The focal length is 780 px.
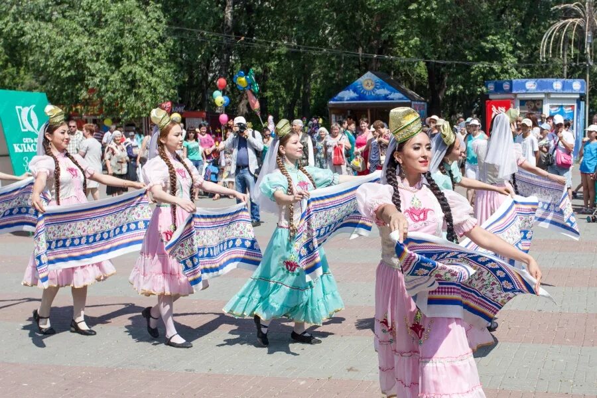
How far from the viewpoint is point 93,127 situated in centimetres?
1611

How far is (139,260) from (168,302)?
451mm

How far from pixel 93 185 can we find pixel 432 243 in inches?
457

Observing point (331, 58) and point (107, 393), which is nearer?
point (107, 393)

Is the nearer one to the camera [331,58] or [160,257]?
[160,257]

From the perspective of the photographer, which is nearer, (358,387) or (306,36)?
(358,387)

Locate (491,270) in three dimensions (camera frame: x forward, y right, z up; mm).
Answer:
(3713, 918, -339)

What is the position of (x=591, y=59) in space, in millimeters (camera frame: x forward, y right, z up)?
(35281, 13213, 6300)

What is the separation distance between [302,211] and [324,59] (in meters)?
26.9

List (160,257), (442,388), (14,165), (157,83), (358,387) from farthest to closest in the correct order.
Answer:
1. (157,83)
2. (14,165)
3. (160,257)
4. (358,387)
5. (442,388)

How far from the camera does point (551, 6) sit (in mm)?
32250

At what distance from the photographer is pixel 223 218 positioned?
6.52m

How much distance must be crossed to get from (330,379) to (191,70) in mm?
31018

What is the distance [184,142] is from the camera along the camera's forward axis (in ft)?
55.8

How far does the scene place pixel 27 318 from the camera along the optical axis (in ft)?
25.2

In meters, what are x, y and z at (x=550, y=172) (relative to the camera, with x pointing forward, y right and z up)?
(14.95, 4.82, 0.51)

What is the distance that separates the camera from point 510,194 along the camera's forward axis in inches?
258

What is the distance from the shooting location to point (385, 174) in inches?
165

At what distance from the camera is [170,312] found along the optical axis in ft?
21.4

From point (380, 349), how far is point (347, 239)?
779cm

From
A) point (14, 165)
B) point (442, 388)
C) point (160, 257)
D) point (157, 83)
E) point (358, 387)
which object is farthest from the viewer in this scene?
point (157, 83)

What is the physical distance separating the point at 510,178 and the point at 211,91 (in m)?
30.9

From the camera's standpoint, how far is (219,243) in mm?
6480
